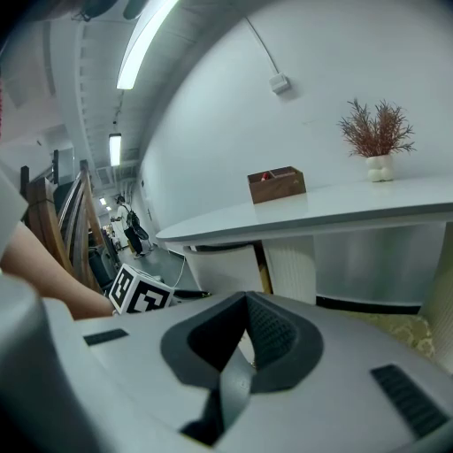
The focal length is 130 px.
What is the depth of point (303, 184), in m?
0.44
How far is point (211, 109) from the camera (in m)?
0.84
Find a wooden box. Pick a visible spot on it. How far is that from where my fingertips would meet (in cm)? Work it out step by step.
Where the fingertips would meet: pixel (236, 286), depth ≈ 10.7 cm
Wooden box: pixel (276, 184), depth ≈ 44.6 cm
Forward = object depth − fingertip depth = 44.6 − 10.7 = 33.9 cm
Right of the fingertips ≈ 11.7 cm
Down from the fingertips ≈ -18.9 cm
Straight-line distance = √(forward² + right² + down²) = √(33.9² + 11.7² + (-18.9)²) = 40.5 cm
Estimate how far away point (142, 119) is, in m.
1.70
